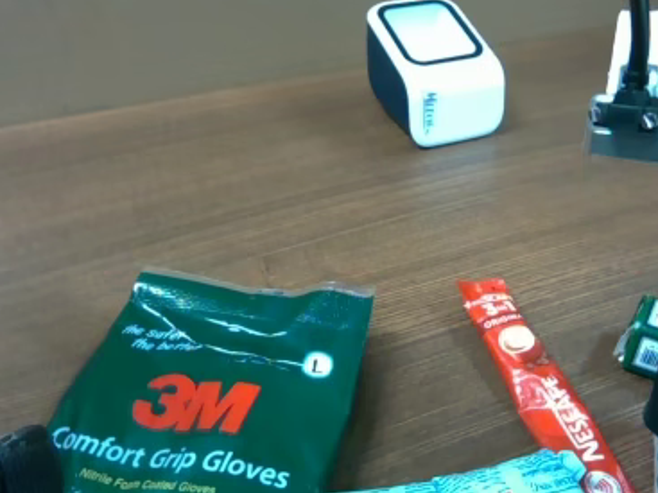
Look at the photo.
How big is the sideways gap from the hand to the small white box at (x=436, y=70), and which way?
The off-center distance of the small white box from the gripper centerline is 0.057 metres right.

From the wrist camera, does the green packet at (x=196, y=427) show up left or right of the gripper?
Horizontally, the green packet at (x=196, y=427) is offset from the gripper to the left.

What forward advance puts the fingertips level with the green packet at (x=196, y=427)?
The fingertips would draw level with the green packet at (x=196, y=427) after a forward move of 0.122 metres.

